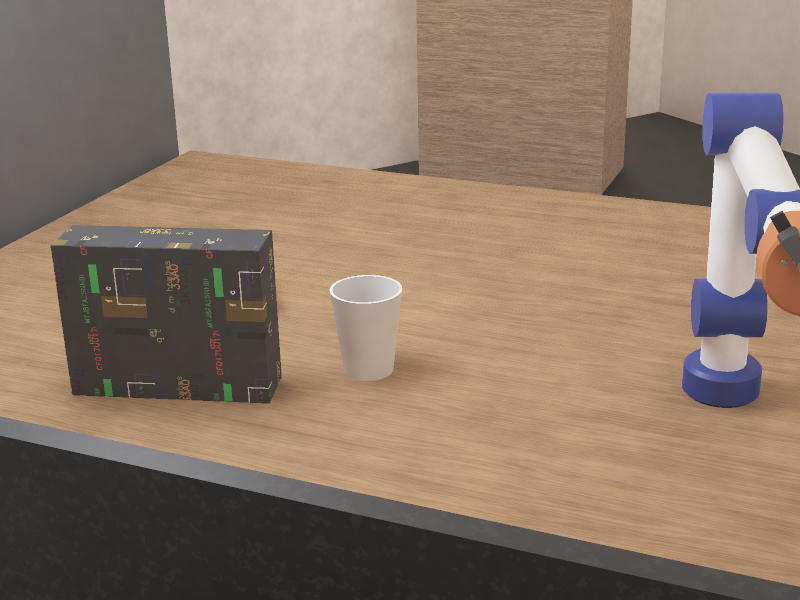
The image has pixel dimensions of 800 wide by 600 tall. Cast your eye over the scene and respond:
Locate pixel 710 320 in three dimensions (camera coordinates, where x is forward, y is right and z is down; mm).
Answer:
(1214, 309, 20)

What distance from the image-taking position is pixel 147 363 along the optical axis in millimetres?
1271

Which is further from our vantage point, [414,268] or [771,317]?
[414,268]

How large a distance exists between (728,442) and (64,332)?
68.1 centimetres

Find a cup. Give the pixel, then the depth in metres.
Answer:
(367, 324), 1.279 metres

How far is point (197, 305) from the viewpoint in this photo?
1.24 metres

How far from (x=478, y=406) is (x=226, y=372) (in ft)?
0.86

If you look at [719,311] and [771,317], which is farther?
[771,317]

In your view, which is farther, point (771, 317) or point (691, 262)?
point (691, 262)

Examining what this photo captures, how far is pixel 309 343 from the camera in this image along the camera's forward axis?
4.607ft

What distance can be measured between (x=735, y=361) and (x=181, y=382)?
57.1 cm

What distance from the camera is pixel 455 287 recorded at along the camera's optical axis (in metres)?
1.55

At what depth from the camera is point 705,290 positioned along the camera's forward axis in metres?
1.22

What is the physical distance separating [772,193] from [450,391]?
0.39 meters

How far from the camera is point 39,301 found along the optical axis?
153.1 centimetres

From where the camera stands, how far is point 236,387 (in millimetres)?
1269

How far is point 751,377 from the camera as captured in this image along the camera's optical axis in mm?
1236

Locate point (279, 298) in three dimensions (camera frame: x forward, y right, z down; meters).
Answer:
(1.525, -0.151, -0.002)
